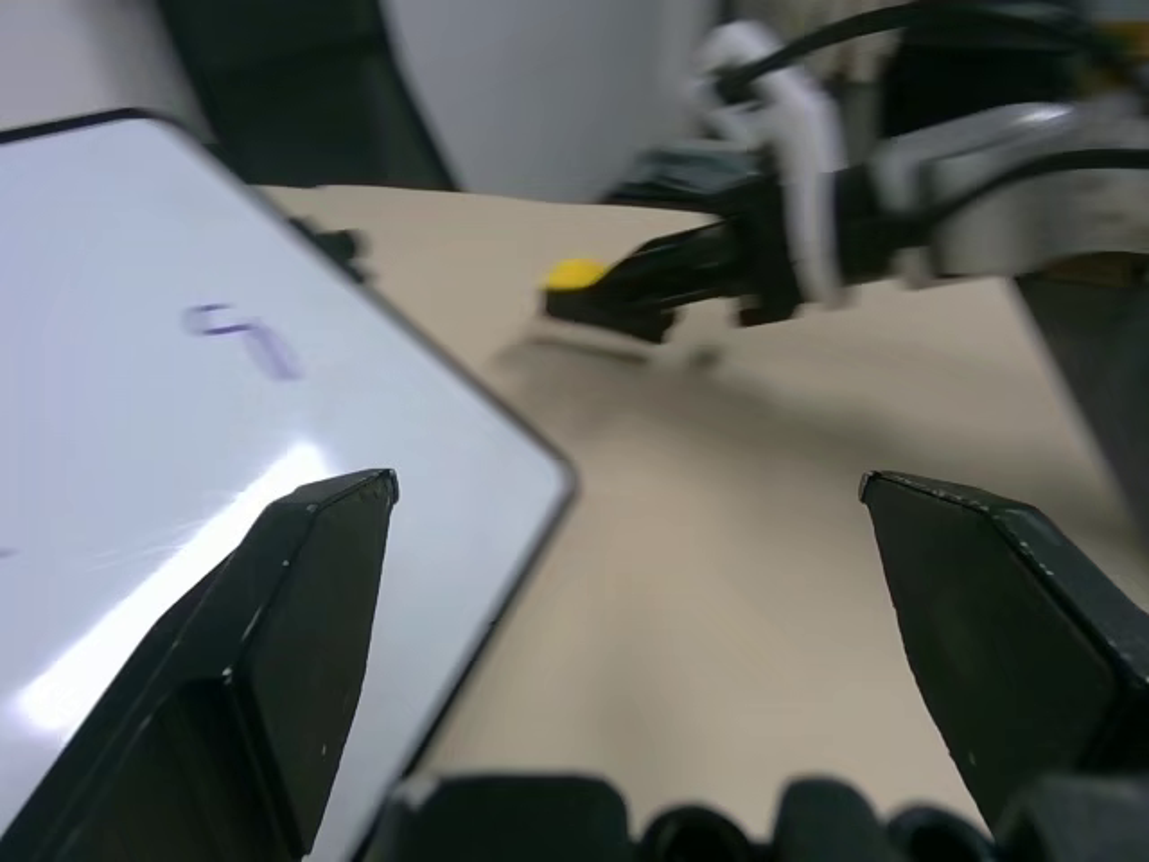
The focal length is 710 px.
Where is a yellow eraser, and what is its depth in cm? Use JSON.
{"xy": [571, 273], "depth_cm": 33.8}
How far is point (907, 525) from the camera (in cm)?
9.1
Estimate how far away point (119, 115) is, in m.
0.240
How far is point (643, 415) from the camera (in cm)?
32.3
